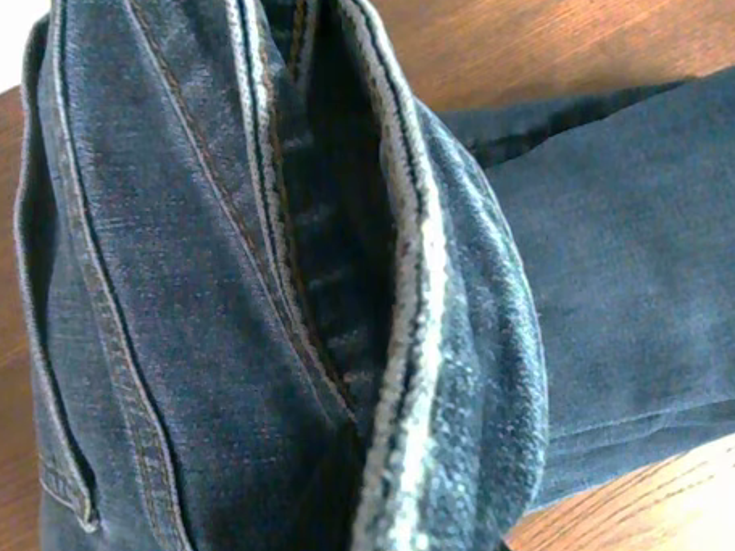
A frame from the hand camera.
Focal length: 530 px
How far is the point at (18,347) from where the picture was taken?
0.320 m

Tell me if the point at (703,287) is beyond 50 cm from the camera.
no

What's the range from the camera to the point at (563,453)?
0.282 m

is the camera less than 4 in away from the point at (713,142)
no

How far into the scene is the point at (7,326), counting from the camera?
0.320 m

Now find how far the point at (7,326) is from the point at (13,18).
0.173 m

